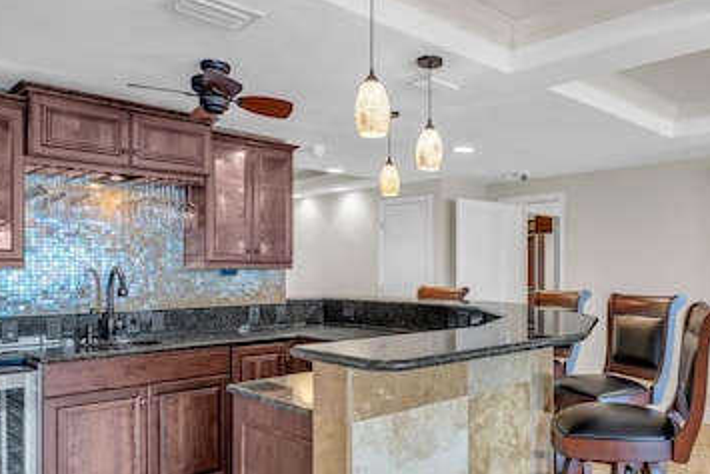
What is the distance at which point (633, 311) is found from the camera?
300cm

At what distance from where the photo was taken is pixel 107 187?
163 inches

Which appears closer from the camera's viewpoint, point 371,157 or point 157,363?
point 157,363

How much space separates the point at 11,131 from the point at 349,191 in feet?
14.2

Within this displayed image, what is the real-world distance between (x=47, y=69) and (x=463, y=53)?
2027mm

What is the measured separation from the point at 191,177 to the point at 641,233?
375 centimetres

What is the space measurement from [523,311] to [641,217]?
9.37ft

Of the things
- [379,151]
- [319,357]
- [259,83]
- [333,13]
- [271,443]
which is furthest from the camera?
[379,151]

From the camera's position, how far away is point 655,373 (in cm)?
270

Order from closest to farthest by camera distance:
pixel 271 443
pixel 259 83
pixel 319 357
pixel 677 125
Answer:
pixel 319 357 < pixel 271 443 < pixel 259 83 < pixel 677 125

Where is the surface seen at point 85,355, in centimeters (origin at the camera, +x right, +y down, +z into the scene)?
(-128, 59, 325)

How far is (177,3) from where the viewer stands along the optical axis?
8.09 feet

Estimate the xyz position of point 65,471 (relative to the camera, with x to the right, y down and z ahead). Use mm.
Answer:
(-1352, 1129, 3182)

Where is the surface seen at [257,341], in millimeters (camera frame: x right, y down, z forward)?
(-565, 638, 3868)

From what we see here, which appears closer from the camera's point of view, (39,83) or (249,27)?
(249,27)

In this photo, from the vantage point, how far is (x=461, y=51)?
9.11ft

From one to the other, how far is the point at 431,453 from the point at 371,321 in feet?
8.46

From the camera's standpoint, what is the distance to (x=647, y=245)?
5174 mm

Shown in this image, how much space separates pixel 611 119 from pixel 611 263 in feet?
6.84

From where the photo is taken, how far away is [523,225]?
6287 mm

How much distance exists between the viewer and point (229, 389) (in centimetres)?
223

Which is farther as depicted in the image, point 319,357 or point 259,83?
point 259,83

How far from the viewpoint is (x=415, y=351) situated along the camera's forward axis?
164cm
